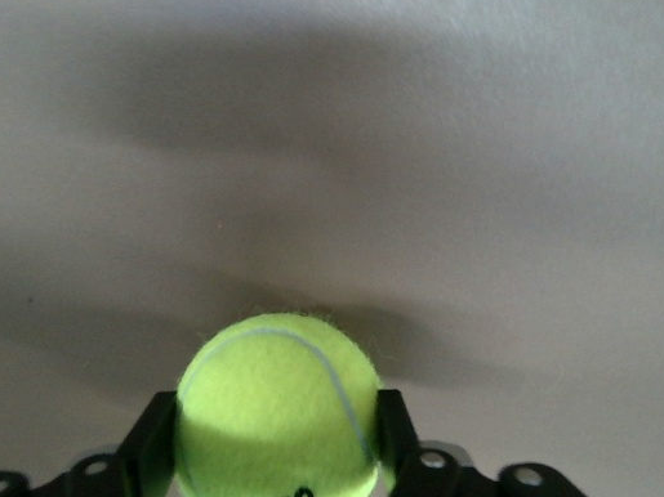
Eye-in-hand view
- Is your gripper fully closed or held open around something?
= Held open around a tennis ball.
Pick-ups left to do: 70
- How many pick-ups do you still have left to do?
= I have 70 pick-ups left to do.
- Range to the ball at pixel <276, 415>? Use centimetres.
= 12.8
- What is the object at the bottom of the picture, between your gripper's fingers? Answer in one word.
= Ball
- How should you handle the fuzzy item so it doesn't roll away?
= Grip it firmly from both sides.
